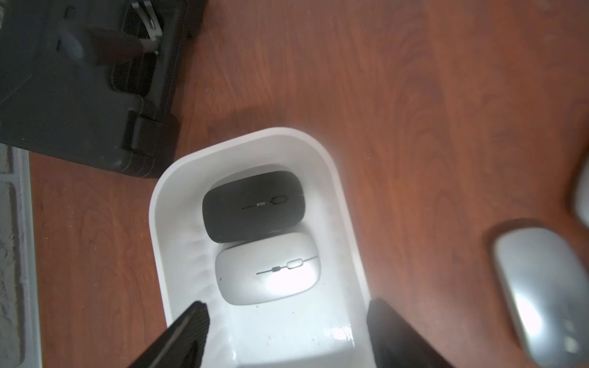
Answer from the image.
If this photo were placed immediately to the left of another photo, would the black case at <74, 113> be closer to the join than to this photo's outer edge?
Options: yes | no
no

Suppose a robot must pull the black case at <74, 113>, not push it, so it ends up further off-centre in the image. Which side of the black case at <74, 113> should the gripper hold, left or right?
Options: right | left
left

